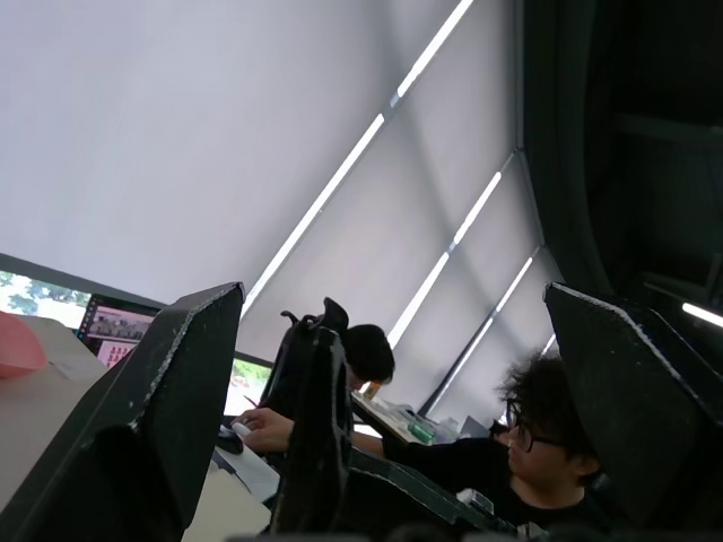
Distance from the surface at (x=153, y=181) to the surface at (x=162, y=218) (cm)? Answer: The straight-line distance between the surface at (x=162, y=218) and the surface at (x=153, y=181) is 9.7 cm.
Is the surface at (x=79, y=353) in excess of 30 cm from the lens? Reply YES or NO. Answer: YES
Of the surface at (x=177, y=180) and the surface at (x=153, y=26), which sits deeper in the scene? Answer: Of the surface at (x=177, y=180) and the surface at (x=153, y=26), the more remote from the camera is the surface at (x=177, y=180).
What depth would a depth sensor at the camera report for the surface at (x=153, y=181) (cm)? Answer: The estimated depth of the surface at (x=153, y=181) from the camera is 102.3 cm.
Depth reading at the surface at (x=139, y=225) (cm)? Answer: From where the picture was taken, the surface at (x=139, y=225) is about 104.0 cm away.
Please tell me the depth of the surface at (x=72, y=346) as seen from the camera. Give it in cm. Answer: The distance between the camera and the surface at (x=72, y=346) comes out to 73.0 cm.
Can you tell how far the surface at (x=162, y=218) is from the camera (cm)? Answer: The surface at (x=162, y=218) is at a depth of 107.9 cm.
